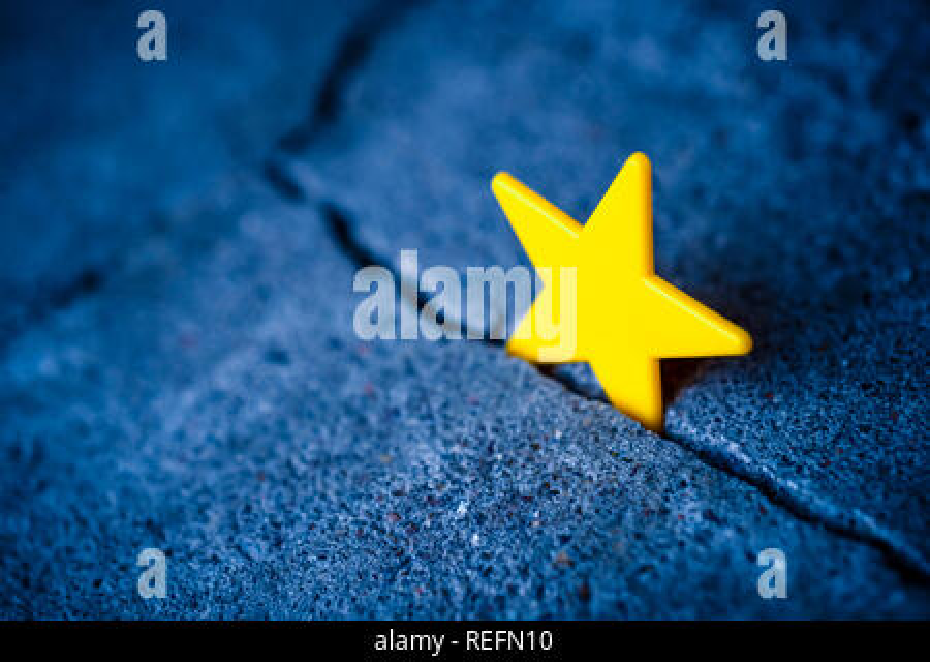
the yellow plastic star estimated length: 1.5 in.
